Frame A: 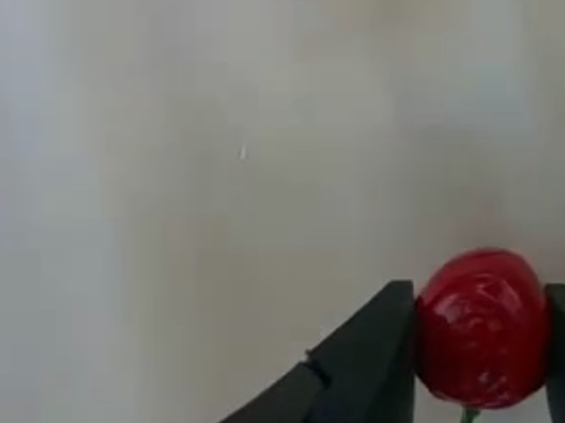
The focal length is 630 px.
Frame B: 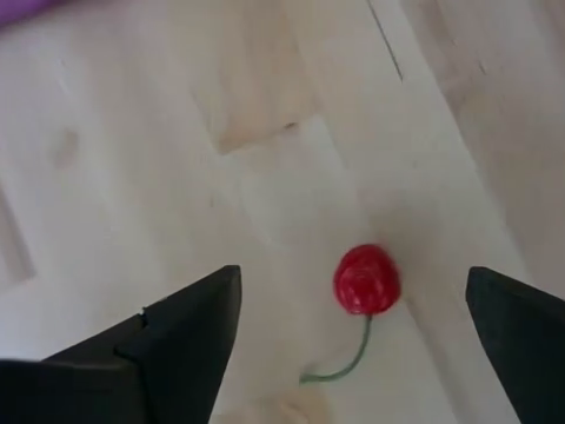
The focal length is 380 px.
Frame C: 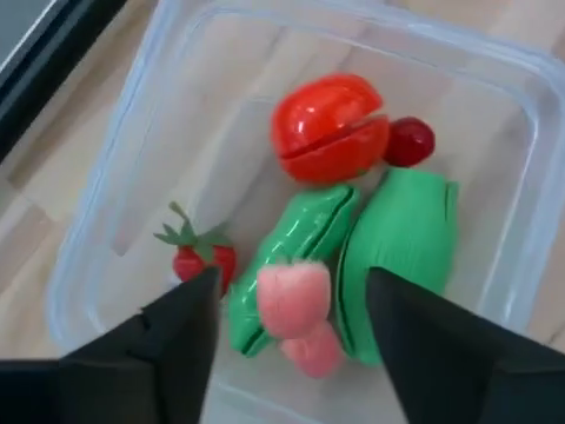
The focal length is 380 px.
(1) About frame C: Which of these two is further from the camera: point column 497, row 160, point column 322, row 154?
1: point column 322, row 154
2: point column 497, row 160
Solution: 2
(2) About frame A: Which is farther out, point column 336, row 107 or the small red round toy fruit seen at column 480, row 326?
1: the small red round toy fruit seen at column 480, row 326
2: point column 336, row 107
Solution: 2
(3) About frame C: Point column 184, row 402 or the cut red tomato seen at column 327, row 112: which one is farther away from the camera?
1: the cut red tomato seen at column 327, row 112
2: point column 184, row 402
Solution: 1
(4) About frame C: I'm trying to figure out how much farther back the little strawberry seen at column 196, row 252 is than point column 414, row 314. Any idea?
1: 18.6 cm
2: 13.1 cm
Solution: 2
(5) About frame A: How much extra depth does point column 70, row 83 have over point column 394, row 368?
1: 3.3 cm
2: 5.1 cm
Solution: 2
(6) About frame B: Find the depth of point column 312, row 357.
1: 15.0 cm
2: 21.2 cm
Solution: 1
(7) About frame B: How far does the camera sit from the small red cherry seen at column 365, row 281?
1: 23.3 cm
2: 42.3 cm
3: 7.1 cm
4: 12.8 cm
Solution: 4
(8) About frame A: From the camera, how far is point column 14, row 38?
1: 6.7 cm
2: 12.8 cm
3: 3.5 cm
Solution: 2
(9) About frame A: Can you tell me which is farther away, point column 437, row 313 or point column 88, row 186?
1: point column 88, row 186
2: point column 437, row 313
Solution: 1
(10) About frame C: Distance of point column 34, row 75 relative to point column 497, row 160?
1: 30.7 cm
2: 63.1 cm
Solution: 1
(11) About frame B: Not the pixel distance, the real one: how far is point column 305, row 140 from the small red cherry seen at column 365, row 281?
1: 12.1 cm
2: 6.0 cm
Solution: 2
